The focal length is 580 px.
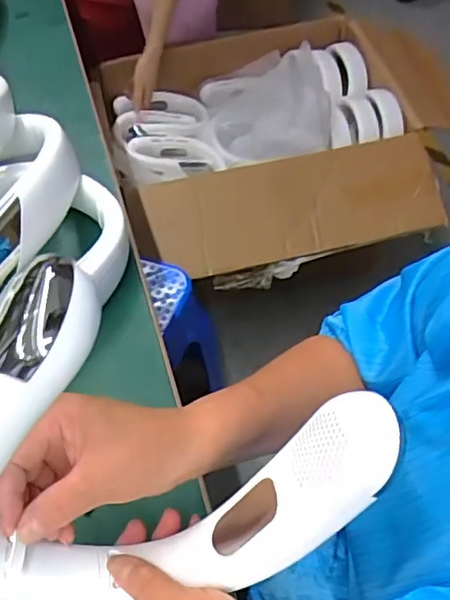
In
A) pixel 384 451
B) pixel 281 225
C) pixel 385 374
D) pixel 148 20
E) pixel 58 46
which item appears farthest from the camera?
pixel 148 20

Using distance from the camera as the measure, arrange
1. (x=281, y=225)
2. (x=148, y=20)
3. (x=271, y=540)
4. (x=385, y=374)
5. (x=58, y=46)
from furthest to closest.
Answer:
(x=148, y=20) → (x=281, y=225) → (x=58, y=46) → (x=385, y=374) → (x=271, y=540)

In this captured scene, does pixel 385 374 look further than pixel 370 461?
Yes

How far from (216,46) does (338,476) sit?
57.77 inches

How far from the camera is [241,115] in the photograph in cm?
149.7

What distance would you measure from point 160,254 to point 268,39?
0.74 metres

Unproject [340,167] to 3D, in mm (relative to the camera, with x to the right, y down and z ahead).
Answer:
(220, -246, 1226)

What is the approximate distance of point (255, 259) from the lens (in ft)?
3.86

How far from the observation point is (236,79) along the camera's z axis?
1.61 metres

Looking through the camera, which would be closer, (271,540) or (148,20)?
(271,540)

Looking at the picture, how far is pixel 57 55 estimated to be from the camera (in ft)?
2.85

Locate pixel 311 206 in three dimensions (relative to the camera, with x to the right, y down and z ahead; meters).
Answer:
(0.163, -0.170, 1.196)

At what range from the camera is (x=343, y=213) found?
1195mm

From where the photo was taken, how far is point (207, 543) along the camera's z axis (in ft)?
1.04

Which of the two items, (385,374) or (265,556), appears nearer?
(265,556)

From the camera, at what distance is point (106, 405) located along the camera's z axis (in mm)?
318

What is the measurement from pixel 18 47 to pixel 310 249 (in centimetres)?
61.7

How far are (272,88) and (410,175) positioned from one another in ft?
1.64

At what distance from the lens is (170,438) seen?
1.065 feet

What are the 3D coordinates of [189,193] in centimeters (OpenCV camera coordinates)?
(-7.4, -19.6, 117.6)

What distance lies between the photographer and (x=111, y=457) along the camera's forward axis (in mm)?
301

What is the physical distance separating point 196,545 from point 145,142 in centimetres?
117.1

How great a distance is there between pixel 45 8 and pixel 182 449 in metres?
0.76
